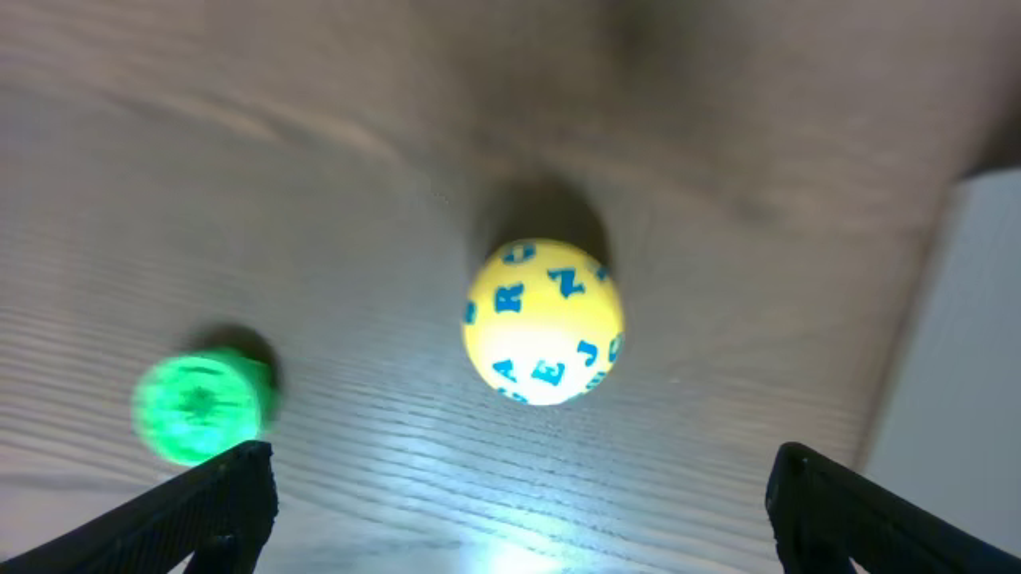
(1) Is the yellow lettered ball skinnier than 1 inch? True or false?
Solution: false
(2) Which side is the yellow lettered ball on compared to the green disc in the image, right or left?
Solution: right
